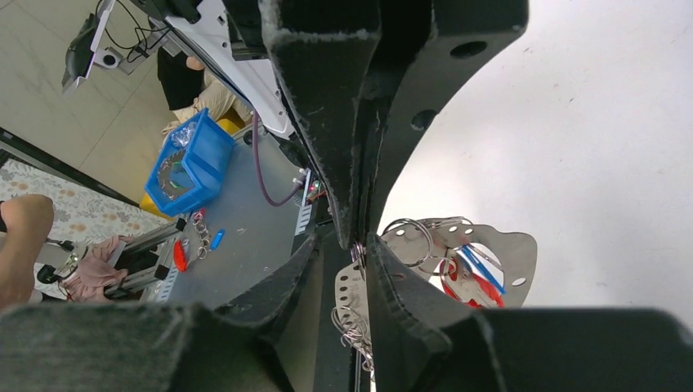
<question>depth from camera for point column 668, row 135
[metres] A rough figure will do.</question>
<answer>0.33 metres.</answer>
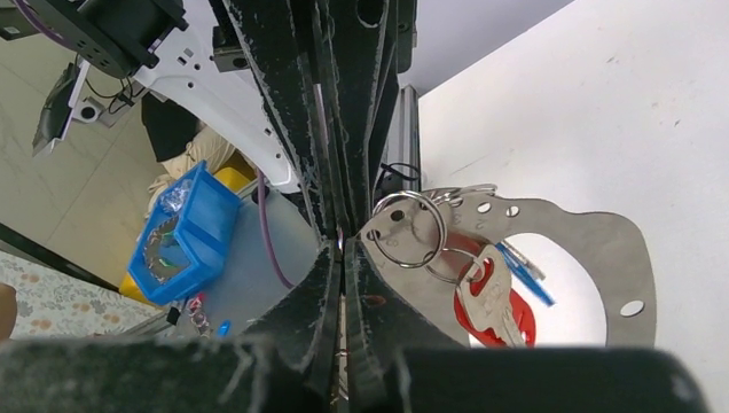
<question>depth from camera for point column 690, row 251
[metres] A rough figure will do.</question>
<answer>0.37 metres.</answer>
